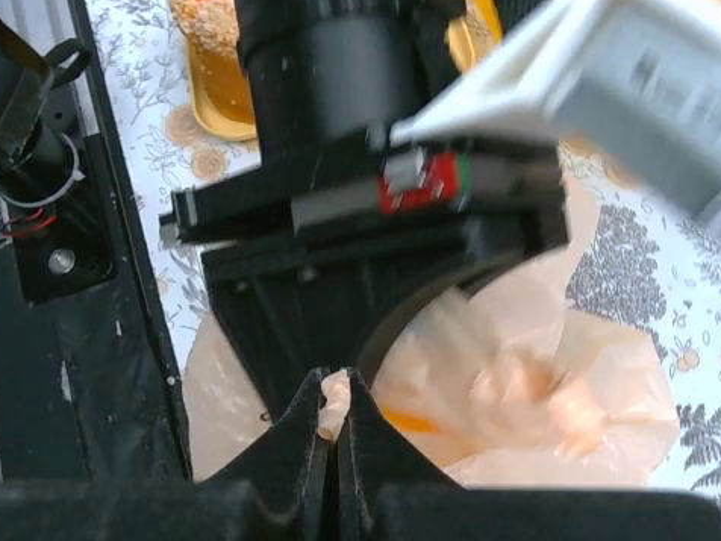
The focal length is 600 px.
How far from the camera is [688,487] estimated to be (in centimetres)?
36.2

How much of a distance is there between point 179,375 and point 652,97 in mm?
359

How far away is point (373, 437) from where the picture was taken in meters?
0.097

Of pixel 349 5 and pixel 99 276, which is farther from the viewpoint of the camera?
pixel 99 276

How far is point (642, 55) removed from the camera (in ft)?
0.342

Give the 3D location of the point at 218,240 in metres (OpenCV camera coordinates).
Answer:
(-0.042, -0.009, 0.177)

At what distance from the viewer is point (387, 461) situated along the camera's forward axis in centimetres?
8.7

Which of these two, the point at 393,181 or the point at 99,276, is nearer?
the point at 393,181

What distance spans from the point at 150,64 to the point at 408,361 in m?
0.414

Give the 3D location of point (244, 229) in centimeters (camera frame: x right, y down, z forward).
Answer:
(-3.3, -1.2, 17.1)

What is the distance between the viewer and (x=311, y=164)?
0.142 meters

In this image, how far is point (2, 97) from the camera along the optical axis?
0.344m

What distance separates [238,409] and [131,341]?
24.7cm

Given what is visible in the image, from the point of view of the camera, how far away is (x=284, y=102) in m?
0.157

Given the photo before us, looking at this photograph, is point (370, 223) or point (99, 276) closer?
point (370, 223)

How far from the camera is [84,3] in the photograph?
1.707 feet

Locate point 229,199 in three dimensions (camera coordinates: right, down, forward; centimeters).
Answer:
(-3.5, -1.9, 16.0)

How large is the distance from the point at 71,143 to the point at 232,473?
44.8 cm

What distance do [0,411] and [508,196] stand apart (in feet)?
1.312

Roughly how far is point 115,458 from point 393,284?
0.314 m

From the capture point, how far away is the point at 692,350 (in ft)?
1.283

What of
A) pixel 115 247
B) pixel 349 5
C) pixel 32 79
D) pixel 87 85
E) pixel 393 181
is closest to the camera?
pixel 393 181

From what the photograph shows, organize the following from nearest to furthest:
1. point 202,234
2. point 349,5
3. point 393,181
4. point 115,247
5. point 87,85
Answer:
point 393,181 < point 349,5 < point 202,234 < point 115,247 < point 87,85
